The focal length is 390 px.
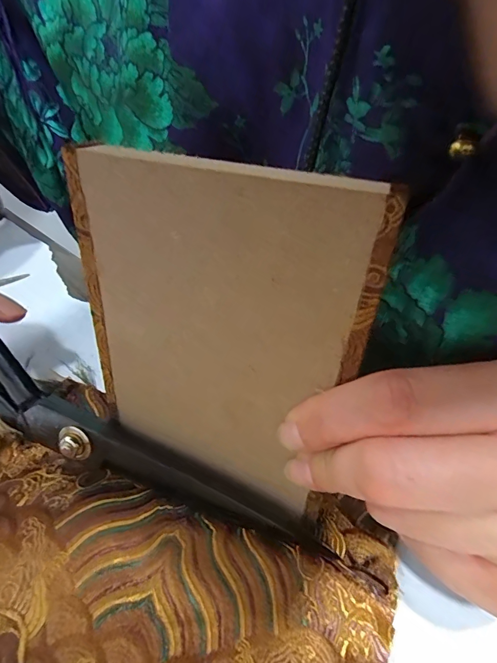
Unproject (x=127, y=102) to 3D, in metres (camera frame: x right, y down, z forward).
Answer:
(-0.072, -0.136, 0.230)

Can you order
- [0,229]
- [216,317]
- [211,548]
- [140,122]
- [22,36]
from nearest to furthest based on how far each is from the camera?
[216,317] → [211,548] → [140,122] → [22,36] → [0,229]

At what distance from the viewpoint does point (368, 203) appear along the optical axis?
9.4 cm

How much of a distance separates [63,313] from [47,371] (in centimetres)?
6.8

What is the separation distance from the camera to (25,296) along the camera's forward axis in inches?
12.01

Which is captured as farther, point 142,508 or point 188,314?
point 142,508

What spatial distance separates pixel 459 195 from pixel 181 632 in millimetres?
187

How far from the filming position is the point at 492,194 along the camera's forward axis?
14.0cm

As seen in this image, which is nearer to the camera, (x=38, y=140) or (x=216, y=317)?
(x=216, y=317)

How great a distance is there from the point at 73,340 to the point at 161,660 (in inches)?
7.61

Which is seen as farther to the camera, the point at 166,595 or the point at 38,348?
the point at 38,348

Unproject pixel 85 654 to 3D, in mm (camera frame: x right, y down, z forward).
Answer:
(-54, 108, 129)

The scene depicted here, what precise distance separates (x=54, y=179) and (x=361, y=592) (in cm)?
33.3

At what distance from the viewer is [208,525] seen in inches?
6.18

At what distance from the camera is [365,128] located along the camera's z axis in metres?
0.154

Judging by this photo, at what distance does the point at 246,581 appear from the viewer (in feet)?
0.473

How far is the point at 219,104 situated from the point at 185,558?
221 millimetres

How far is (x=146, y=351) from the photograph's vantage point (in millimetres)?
140

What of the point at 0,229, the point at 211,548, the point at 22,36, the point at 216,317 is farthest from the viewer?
the point at 0,229

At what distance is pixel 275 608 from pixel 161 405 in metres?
0.085

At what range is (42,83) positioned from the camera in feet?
0.900

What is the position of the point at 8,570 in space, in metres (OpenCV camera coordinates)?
(-0.090, 0.090, 0.146)

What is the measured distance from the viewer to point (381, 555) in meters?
0.157
